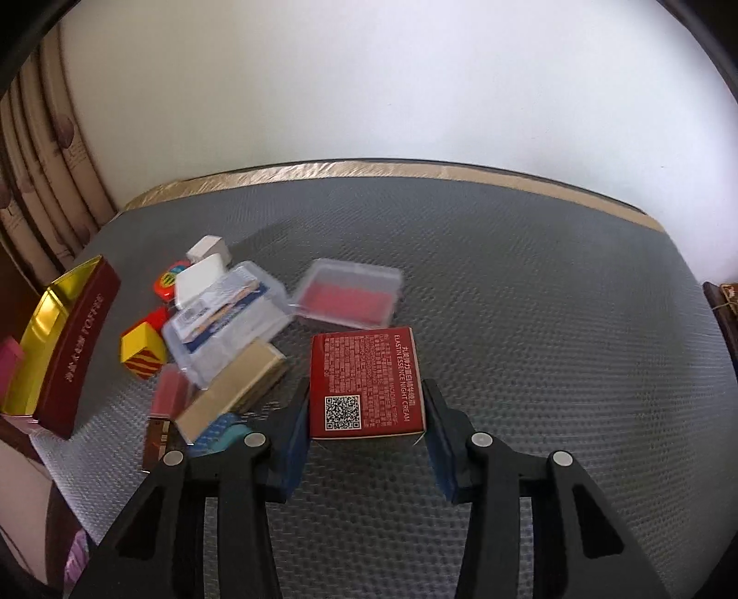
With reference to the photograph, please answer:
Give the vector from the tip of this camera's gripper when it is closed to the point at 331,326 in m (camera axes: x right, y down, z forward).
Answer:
(-0.025, -0.027, 0.058)

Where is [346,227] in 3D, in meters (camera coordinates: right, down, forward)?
(-0.022, -0.080, 0.267)

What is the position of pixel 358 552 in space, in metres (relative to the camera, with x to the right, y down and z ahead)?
(-0.005, 0.114, 0.099)

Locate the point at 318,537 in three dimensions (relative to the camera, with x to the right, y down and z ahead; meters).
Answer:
(-0.025, 0.109, 0.105)

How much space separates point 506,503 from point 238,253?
280 mm

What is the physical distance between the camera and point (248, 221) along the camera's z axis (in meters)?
0.30

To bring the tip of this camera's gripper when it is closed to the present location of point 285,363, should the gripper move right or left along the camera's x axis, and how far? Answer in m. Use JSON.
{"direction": "left", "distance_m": 0.052}

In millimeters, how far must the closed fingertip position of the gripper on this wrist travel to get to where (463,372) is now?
62

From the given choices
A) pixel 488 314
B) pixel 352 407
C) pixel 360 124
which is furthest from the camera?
pixel 360 124

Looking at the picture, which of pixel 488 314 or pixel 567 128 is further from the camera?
pixel 567 128

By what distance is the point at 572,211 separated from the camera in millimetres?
278

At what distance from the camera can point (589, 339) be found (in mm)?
162

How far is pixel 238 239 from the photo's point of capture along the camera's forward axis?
27.6 centimetres

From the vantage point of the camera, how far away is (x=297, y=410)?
3.59 inches

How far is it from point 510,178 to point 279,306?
0.35 meters

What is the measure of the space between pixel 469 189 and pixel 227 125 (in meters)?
0.49

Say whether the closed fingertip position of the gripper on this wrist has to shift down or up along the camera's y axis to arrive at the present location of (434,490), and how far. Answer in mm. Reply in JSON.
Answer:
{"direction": "down", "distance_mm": 52}

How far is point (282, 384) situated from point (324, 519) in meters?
0.08

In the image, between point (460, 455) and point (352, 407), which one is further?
point (352, 407)

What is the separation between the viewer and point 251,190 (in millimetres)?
367

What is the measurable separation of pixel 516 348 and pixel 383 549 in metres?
0.14

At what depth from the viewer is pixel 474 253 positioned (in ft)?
0.75

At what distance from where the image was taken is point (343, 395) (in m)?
0.10

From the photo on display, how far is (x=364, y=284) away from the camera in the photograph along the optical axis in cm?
20.6

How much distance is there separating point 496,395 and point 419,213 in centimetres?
19.6

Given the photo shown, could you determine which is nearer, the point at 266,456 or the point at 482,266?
the point at 266,456

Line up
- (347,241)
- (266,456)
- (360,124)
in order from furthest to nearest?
(360,124) > (347,241) > (266,456)
